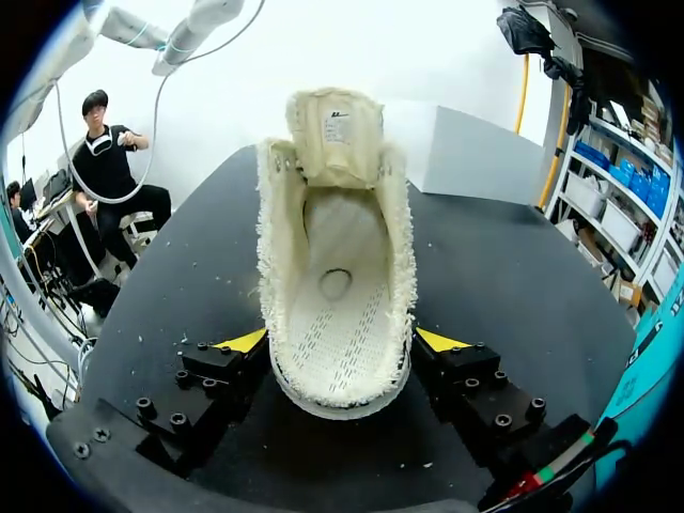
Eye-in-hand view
I want to know how far the sneaker seen at (337, 278) is from the camera. Use cm. A rough figure will do.
16
Range to the spot at (252, 117)? Use cm. A rough figure will do.
121
Find the distance between the spot at (203, 141) and the sneaker seen at (337, 278). Use cm. A rough figure will do.
168
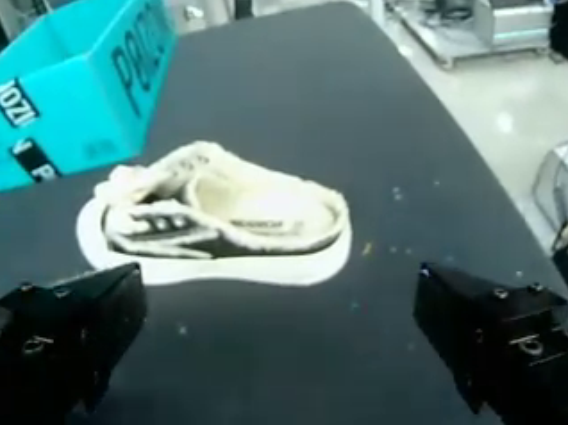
I want to know how far the spot at (492, 16) is from the camera. Use cm. A rough figure will do.
153
Range to the spot at (547, 93)? Use cm. A rough figure will do.
146
Find the distance between the spot at (47, 243) and the spot at (274, 109). Use cm. A rough figure will do.
34
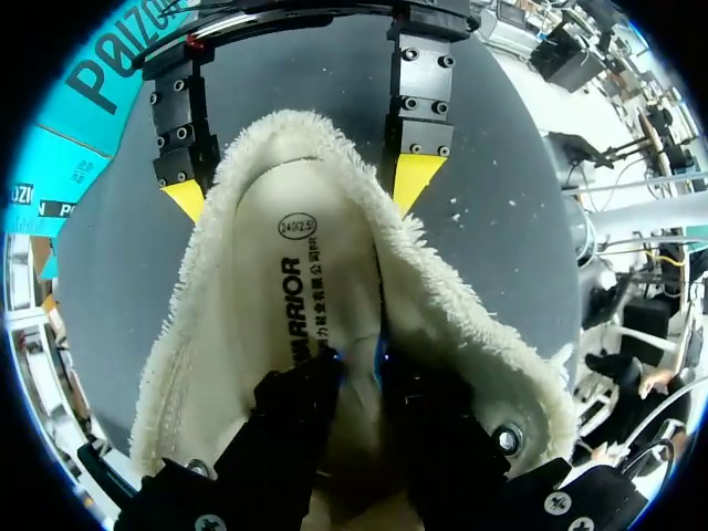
I want to know how far the spot at (532, 153) is from the camera. Use cm. A rough figure will do.
12
Range to the spot at (368, 354)? Use cm. A rough figure will do.
10
Find the distance between the spot at (532, 153) and the spot at (268, 151). Use cm. A rough figure will do.
18
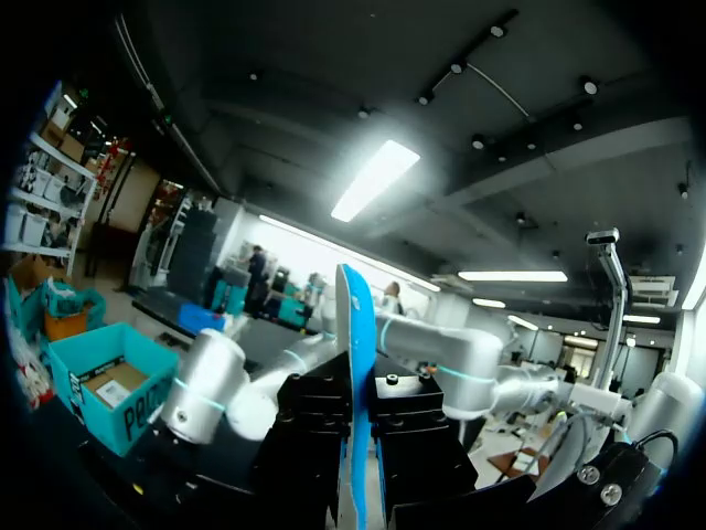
I want to know how far the spot at (289, 154) is from the camera. Use cm. A rough figure will do.
318
Range to the spot at (363, 218)? Use cm. A rough figure will do.
441
Find the distance between the spot at (370, 83) and the spot at (438, 271). Use cm. A rough figure will do.
416
